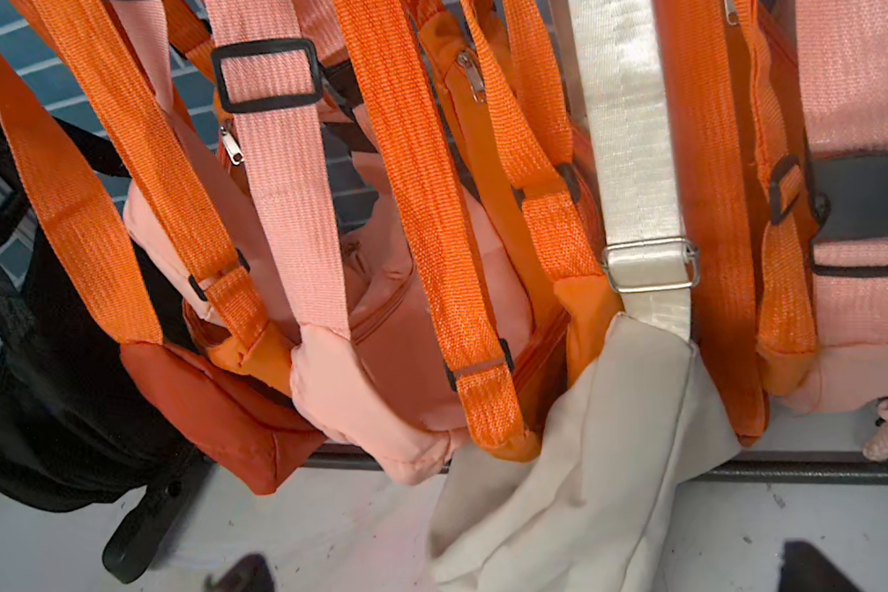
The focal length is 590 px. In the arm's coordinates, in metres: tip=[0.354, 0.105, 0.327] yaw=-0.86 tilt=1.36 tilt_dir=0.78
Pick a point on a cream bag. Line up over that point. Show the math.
Cream bag: pixel (571, 508)
Where the gripper would land: below the picture
Gap right in the picture: about -0.029 m
Gap up in the picture: about 0.099 m
Picture right, in the arm's axes = (cos(yaw), sin(yaw)) = (cos(-0.86), sin(-0.86)) = (0.652, -0.758)
Picture up, in the arm's axes = (-sin(yaw), cos(yaw)) = (0.758, 0.652)
Move = gap right * picture right + gap up * picture up = -0.029 * (0.652, -0.758) + 0.099 * (0.758, 0.652) = (0.056, 0.087) m
Goal = tip + move = (0.354, 0.105) + (0.056, 0.087) = (0.410, 0.192) m
Distance to move = sqrt(0.056^2 + 0.087^2) = 0.103 m
Lined up already (within 0.02 m)? 0.103 >= 0.02, so no
